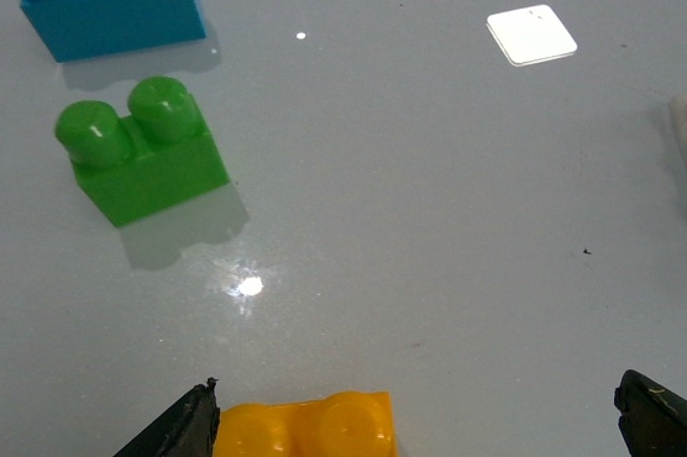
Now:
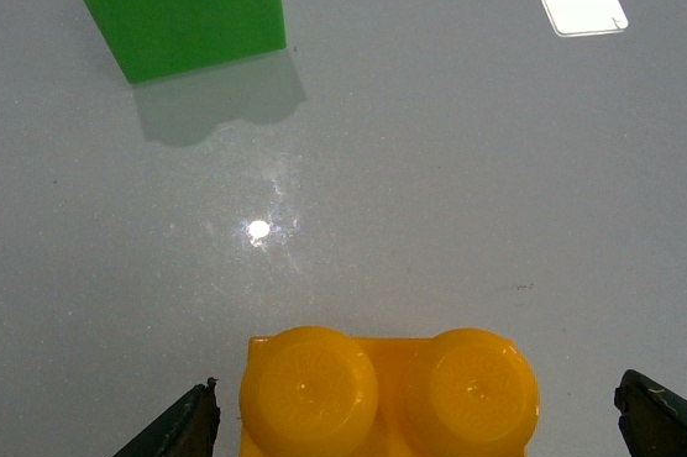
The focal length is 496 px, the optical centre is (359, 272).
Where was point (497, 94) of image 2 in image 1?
[392, 195]
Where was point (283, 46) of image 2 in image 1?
[227, 182]
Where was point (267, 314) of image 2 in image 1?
[232, 390]
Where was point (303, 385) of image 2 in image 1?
[239, 442]
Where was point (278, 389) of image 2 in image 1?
[224, 446]
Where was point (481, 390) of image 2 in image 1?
[350, 431]
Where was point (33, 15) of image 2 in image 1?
[39, 183]
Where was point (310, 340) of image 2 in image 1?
[243, 413]
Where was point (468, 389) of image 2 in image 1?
[342, 431]
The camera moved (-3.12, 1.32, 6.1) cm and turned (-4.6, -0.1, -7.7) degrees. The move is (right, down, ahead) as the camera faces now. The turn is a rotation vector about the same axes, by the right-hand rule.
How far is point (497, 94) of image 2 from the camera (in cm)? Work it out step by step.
In image 1: (392, 195)
Lens distortion: small
With the camera's turn undone = (392, 195) rotated by (4.6, 0.1, 7.7) degrees = (406, 159)
Shift in x = 406 - 497 = -91 px
Pixels from centre = 406 - 359 = 47 px
Depth = (focal length * move right - pixels from centre * move ahead) / shift = (496 * (-3.12) - 47 * 6.1) / (-91) = (-1547.52 - 286.7) / (-91) = -1834.22 / (-91) = 20.2 cm
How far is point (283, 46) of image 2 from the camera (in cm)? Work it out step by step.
In image 1: (227, 182)
Lens distortion: small
With the camera's turn undone = (227, 182) rotated by (4.6, 0.1, 7.7) degrees = (242, 123)
Shift in y = 123 - 46 = 77 px
Pixels from centre = 123 - 272 = -149 px
Depth = (focal length * move down - pixels from centre * move ahead) / shift = (496 * 1.32 - (-149) * 6.1) / 77 = (654.72 - (-908.9)) / 77 = 1563.62 / 77 = 20.3 cm
